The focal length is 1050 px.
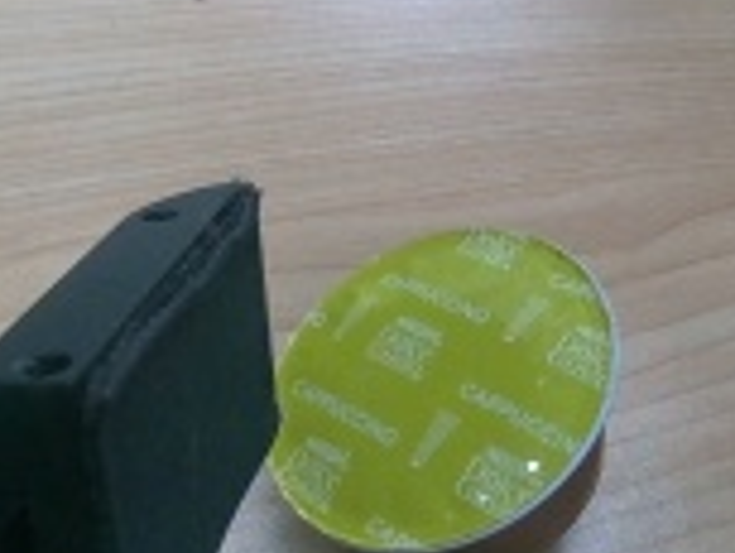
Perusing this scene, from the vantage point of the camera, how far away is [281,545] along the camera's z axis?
0.17 m

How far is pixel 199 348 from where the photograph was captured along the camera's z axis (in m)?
0.09

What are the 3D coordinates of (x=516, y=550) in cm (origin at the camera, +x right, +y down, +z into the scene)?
(2.2, 4.0, 15.3)

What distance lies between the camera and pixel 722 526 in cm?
17.2

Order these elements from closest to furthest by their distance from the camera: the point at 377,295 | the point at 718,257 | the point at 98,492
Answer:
1. the point at 98,492
2. the point at 377,295
3. the point at 718,257

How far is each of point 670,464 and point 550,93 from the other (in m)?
0.09

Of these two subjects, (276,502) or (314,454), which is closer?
(314,454)

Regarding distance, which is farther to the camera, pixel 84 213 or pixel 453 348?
pixel 84 213

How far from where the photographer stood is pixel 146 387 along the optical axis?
0.08 meters

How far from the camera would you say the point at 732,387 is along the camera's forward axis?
7.43 inches

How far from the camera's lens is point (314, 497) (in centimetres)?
14.5

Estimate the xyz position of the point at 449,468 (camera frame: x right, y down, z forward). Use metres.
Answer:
(0.011, 0.026, 0.141)

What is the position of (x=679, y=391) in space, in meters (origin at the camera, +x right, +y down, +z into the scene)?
(0.058, 0.022, 0.188)

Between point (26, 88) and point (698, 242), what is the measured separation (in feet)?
0.47

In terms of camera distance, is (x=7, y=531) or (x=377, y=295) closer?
(x=7, y=531)

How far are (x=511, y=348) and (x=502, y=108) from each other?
9.4 cm

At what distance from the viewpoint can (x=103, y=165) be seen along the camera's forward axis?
21.7 centimetres

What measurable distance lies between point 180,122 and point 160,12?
0.112ft

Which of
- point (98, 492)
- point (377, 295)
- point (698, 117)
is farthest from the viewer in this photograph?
point (698, 117)

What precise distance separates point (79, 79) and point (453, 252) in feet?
0.35

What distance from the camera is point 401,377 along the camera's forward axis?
0.15m

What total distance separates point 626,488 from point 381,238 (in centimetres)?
6.8

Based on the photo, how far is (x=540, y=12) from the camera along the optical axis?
249mm
